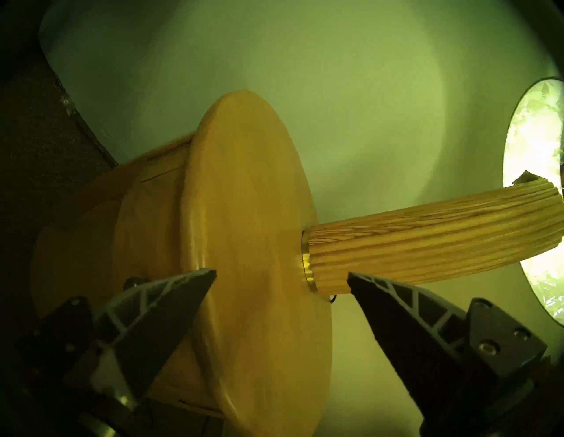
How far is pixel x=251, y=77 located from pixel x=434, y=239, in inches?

19.8 inches

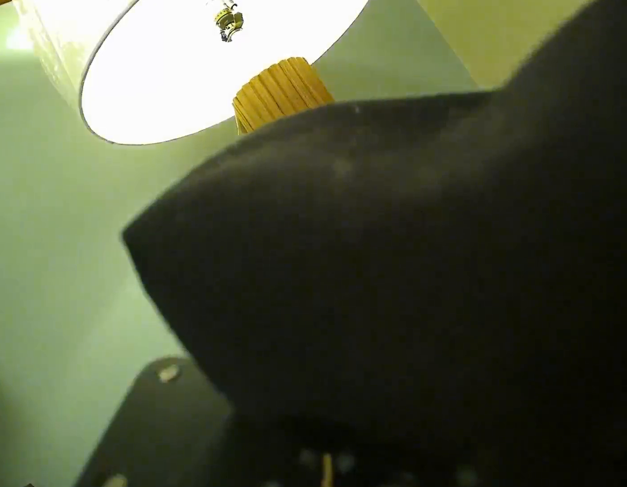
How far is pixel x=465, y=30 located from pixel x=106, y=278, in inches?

45.2 inches

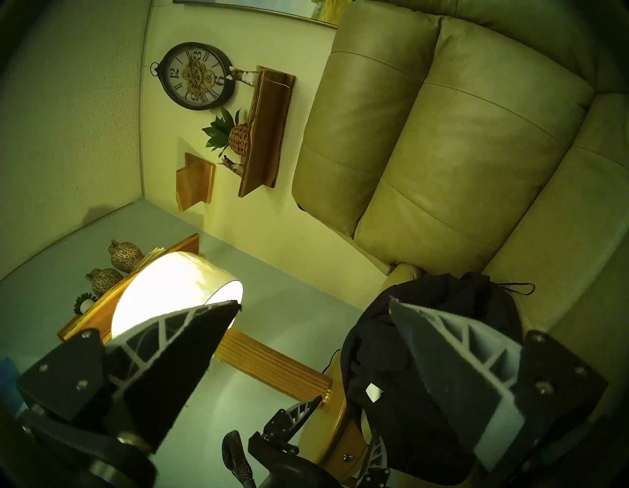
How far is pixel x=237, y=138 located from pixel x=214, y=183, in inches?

20.7 inches

